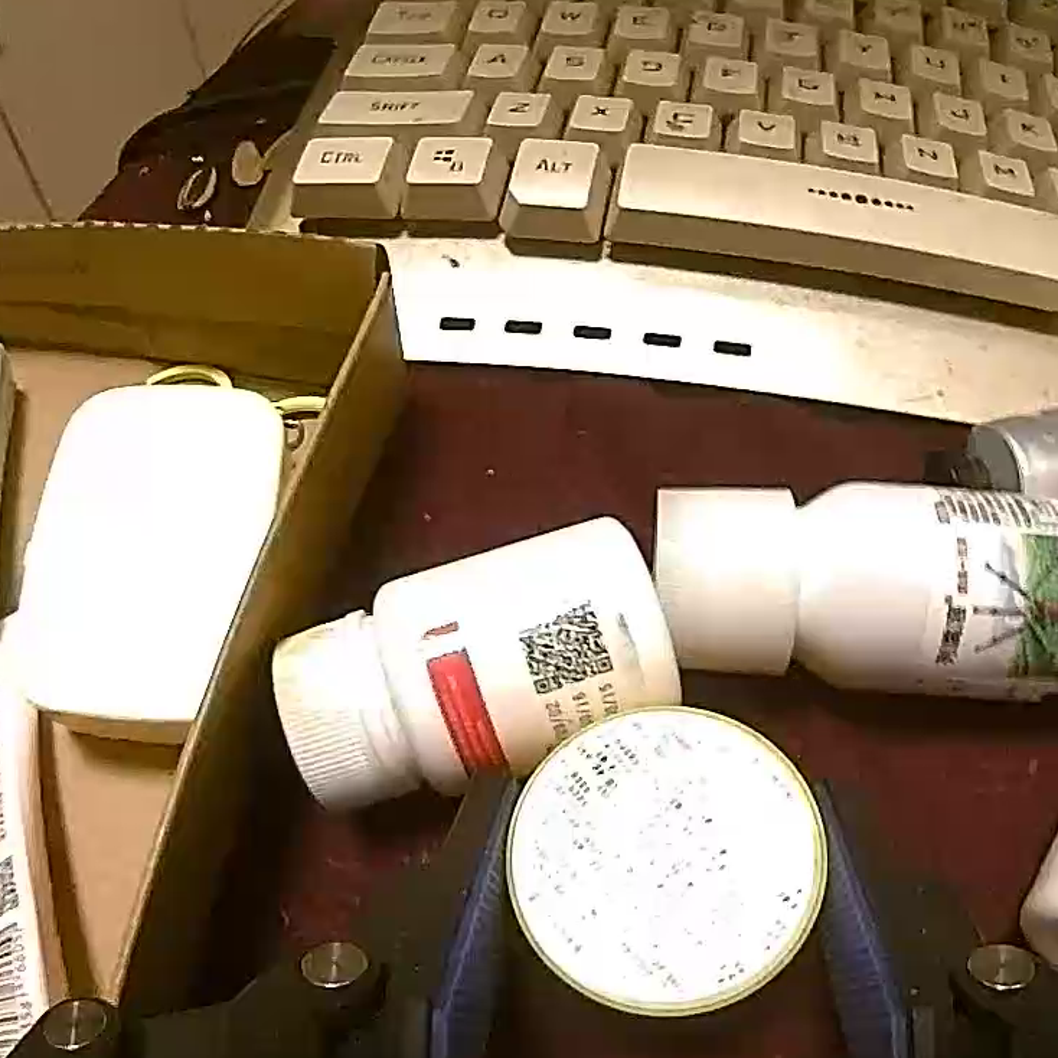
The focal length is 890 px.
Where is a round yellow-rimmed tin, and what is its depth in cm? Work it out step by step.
Position in the image: (668, 862)
Opposite edges: (554, 975), (779, 749)
Span in pixels = √((779 - 554)² + (975 - 749)²) = 319 px
True span ≈ 3.8 cm
Distance from the camera = focal length · true span / span in pixels = 890 · 3.8 / 319 = 10.6 cm
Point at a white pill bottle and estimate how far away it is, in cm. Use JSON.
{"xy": [477, 665], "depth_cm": 11.6}
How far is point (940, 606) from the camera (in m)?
0.128
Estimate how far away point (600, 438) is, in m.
0.173
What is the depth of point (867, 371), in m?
0.180
